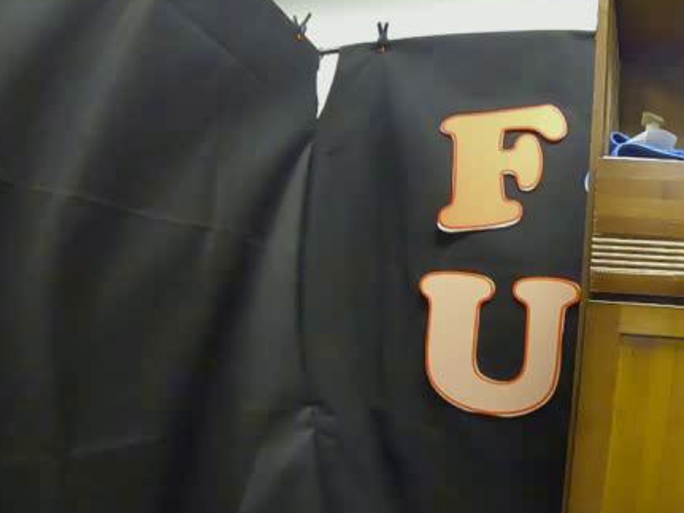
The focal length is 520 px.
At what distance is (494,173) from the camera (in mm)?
1032

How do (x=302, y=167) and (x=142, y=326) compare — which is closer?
(x=142, y=326)

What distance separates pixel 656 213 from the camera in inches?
16.31

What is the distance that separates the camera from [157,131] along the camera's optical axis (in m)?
0.83

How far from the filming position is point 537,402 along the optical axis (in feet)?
2.92

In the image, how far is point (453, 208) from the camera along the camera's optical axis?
1060mm

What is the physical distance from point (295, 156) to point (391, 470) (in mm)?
838

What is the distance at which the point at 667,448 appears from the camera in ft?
1.21

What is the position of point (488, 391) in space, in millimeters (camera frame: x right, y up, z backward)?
(281, -306, -946)

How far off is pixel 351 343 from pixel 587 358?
28.45 inches

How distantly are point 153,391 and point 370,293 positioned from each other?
1.780 ft

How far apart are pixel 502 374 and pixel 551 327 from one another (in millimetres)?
145

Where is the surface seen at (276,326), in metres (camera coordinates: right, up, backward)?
(-0.141, -0.159, -1.057)

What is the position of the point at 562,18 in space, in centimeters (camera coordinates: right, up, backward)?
(51.8, 74.7, -114.2)

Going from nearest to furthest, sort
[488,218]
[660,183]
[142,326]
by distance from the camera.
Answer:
1. [660,183]
2. [142,326]
3. [488,218]

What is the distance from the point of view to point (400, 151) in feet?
3.81

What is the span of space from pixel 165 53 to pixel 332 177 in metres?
0.54

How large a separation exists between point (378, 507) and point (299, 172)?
2.886 ft

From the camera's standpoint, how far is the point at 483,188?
1.04 meters

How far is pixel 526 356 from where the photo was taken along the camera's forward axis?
91.9cm

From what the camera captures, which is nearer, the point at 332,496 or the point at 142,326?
the point at 142,326

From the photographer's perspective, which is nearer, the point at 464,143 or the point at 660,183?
the point at 660,183

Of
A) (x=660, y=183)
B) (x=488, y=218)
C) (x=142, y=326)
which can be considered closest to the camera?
(x=660, y=183)
